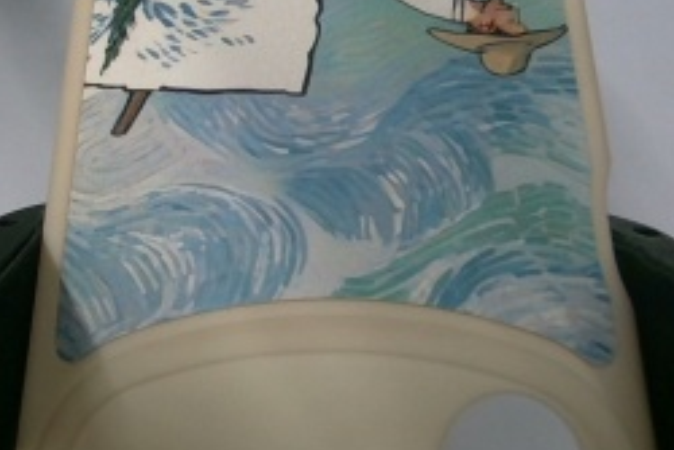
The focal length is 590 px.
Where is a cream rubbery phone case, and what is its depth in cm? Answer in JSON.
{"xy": [330, 273], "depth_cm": 7.1}
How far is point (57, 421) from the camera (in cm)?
6.8
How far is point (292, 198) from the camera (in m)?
0.072
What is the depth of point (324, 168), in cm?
7.2
